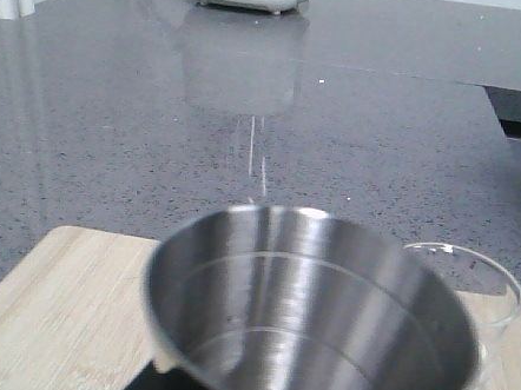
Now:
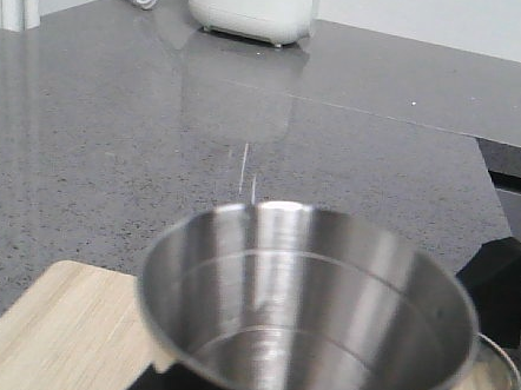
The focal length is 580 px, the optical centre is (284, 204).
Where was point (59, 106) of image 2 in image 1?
[57, 86]
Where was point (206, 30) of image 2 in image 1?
[203, 3]
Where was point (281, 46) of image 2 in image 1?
[279, 13]
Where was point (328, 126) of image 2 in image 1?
[330, 86]
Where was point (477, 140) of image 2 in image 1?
[486, 89]
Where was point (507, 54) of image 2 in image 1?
[514, 4]
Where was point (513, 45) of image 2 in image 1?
out of view
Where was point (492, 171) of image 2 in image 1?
[501, 118]
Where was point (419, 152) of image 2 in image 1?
[425, 104]
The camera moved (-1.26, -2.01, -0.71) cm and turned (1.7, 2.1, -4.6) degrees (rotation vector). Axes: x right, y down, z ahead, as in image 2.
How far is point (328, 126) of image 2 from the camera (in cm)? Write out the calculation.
Same point in image 1: (330, 86)
Lens distortion: small
Without the rotation = (330, 86) rotated by (-1.7, -2.1, 4.6) degrees = (317, 107)
Disparity in y = 107 − 126 = -19 px
Pixels from centre = 107 − 204 = -97 px
Depth = (focal length × move down − pixels from centre × move ahead) ÷ disparity = (580 × (-2.01) − (-97) × (-0.71)) ÷ (-19) = (-1165.8 − 68.87) ÷ (-19) = -1234.67 ÷ (-19) = 65.0 cm
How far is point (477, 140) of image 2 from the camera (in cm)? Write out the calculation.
Same point in image 1: (486, 89)
Lens distortion: small
Without the rotation = (486, 89) rotated by (-1.7, -2.1, 4.6) degrees = (469, 123)
Disparity in y = 123 − 140 = -17 px
Pixels from centre = 123 − 204 = -81 px
Depth = (focal length × move down − pixels from centre × move ahead) ÷ disparity = (580 × (-2.01) − (-81) × (-0.71)) ÷ (-17) = (-1165.8 − 57.51) ÷ (-17) = -1223.31 ÷ (-17) = 72.0 cm
